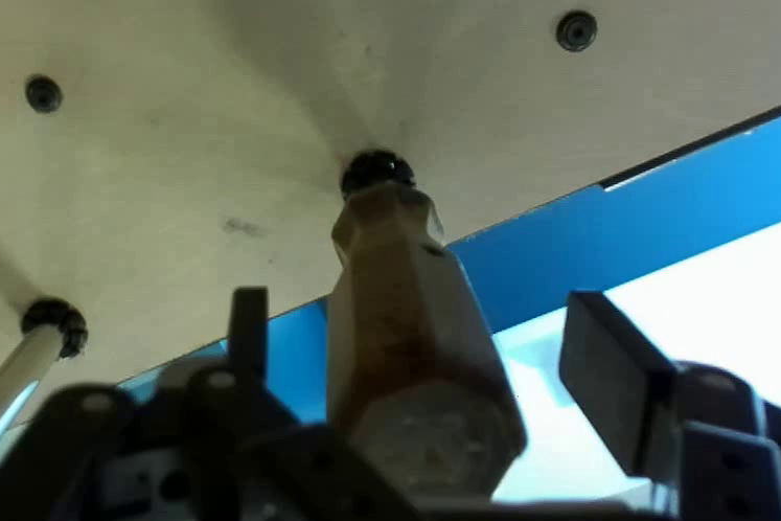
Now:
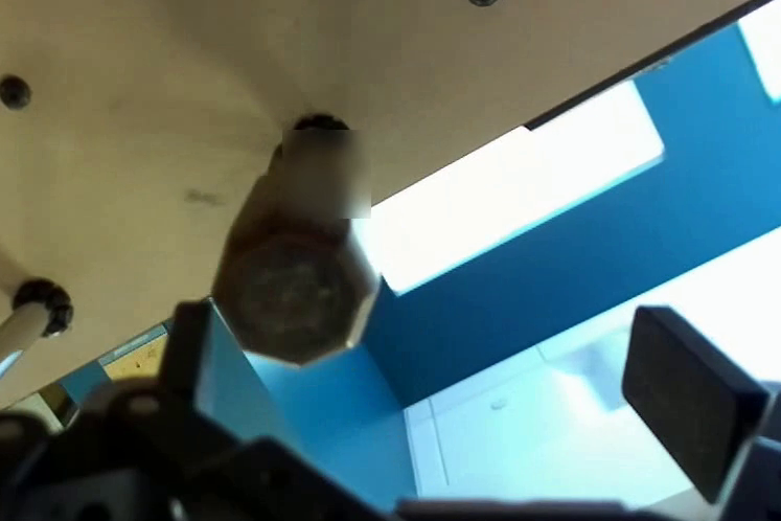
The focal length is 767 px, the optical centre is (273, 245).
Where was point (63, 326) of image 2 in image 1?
[75, 351]
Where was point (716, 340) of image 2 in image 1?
[668, 342]
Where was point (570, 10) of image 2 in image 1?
[666, 65]
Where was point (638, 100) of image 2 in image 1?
hidden
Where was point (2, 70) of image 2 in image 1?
[32, 69]
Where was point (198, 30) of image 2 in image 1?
[257, 47]
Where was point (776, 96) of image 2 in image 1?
hidden
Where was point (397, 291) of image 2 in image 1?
hidden
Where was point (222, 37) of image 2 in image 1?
[283, 56]
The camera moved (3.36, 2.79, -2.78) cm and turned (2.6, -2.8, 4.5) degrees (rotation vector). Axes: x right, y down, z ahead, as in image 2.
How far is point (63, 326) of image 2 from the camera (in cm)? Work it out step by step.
Match in image 1: (75, 351)
Lens distortion: small
Without the rotation = (75, 351) rotated by (-2.6, 2.8, -4.5) degrees = (123, 399)
Parallax in y = 399 - 326 = 73 px
Pixels from centre = 399 - 245 = 154 px
Depth = (focal length × move down - pixels from centre × move ahead) / parallax = (767 × 2.79 - 154 × (-2.78)) / 73 = (2139.93 - (-428.12)) / 73 = 2568.05 / 73 = 35.2 cm
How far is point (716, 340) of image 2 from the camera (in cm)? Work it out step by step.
Match in image 1: (668, 342)
Lens distortion: small
Without the rotation = (668, 342) rotated by (-2.6, 2.8, -4.5) degrees = (727, 347)
Parallax in x = 727 - 716 = 11 px
Pixels from centre = 727 - 273 = 454 px
Depth = (focal length × move right - pixels from centre × move ahead) / parallax = (767 × 3.36 - 454 × (-2.78)) / 11 = (2577.12 - (-1262.12)) / 11 = 3839.24 / 11 = 349.0 cm
